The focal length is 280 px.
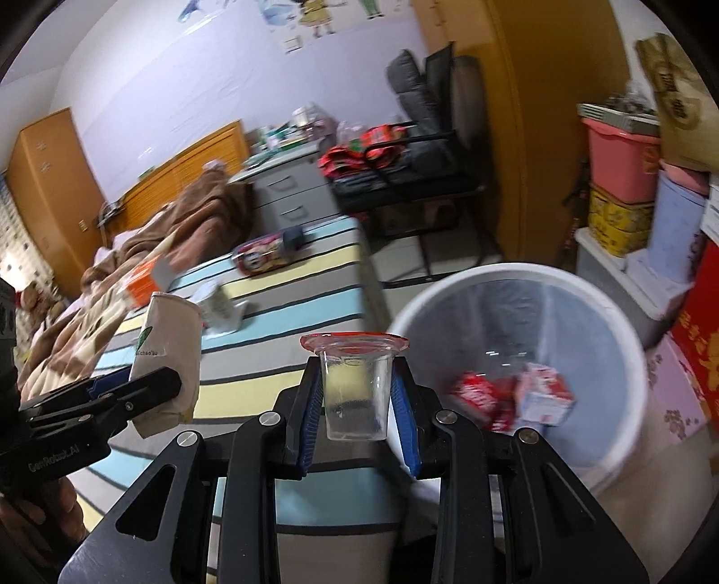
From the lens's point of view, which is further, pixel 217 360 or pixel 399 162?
pixel 399 162

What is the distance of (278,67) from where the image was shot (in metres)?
1.016

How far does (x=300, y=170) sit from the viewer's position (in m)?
0.964

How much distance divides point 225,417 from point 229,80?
64.00 inches

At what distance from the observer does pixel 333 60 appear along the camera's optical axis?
100.0 cm

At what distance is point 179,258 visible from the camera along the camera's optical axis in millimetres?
765

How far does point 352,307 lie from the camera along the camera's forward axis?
30.1 cm

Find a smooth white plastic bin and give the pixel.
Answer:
(629, 387)

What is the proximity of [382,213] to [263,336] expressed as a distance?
1.168 m

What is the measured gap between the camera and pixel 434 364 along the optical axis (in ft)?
0.914

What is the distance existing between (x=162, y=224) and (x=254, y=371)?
3.938 ft

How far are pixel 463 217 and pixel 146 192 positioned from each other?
76.26 inches

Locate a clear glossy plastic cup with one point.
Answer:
[355,391]

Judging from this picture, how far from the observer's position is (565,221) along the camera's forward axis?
0.669 metres

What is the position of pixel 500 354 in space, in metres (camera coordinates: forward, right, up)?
(0.301, 0.183, -0.070)

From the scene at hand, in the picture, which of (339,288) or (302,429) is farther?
(339,288)

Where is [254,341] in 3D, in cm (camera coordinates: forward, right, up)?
(30.5, -11.3, -5.1)

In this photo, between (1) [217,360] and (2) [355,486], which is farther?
(1) [217,360]

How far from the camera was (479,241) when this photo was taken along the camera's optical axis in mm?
1082
